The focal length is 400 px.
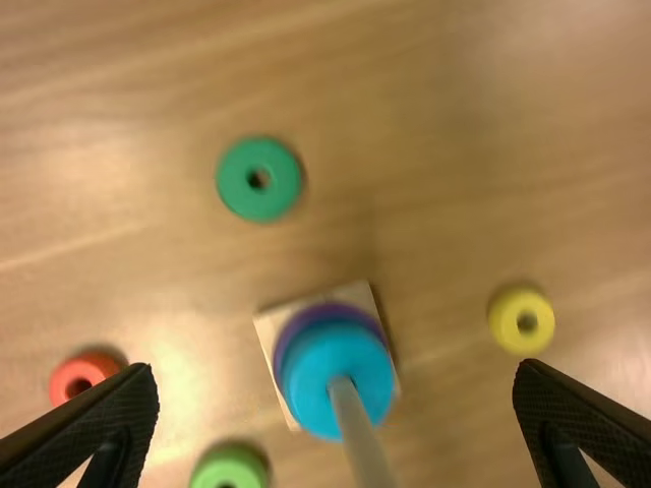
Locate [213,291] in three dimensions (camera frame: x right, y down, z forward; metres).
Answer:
(-0.083, 0.036, 0.286)

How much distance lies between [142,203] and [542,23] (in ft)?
1.11

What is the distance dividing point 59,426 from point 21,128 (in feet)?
0.94

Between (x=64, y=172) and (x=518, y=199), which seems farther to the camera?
(x=518, y=199)

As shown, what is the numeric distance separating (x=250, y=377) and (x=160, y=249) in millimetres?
113

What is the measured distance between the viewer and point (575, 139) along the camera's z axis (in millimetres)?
319

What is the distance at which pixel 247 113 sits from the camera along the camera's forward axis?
0.945 feet

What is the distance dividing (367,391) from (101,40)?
294mm

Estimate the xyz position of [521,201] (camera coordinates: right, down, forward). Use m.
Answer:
(0.152, -0.032, 0.314)

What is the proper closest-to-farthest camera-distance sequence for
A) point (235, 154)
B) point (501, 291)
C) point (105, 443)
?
point (105, 443) < point (235, 154) < point (501, 291)

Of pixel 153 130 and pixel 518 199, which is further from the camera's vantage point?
pixel 518 199

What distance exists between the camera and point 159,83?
28.0 centimetres

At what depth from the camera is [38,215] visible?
0.27m

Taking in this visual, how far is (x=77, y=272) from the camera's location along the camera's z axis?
275mm

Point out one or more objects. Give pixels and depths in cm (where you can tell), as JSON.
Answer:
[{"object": "dark green ring", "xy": [234, 182]}, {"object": "tabletop", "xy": [457, 151], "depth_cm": 30.7}, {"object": "peg", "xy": [364, 439], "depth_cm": 15.6}]

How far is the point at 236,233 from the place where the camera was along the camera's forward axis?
0.29 m

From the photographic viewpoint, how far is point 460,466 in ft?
1.01

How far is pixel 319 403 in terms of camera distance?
0.712 feet
